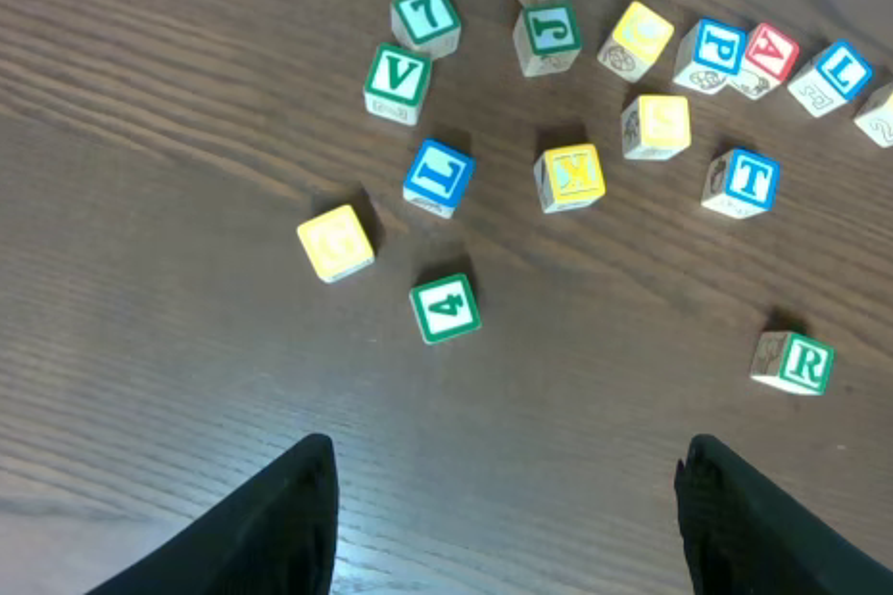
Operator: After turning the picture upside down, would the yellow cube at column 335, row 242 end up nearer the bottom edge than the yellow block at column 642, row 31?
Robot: No.
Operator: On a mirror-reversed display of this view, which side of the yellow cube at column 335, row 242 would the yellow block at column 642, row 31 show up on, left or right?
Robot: Left.
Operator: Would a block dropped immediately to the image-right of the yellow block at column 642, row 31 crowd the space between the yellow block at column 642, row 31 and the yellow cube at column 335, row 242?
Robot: No.
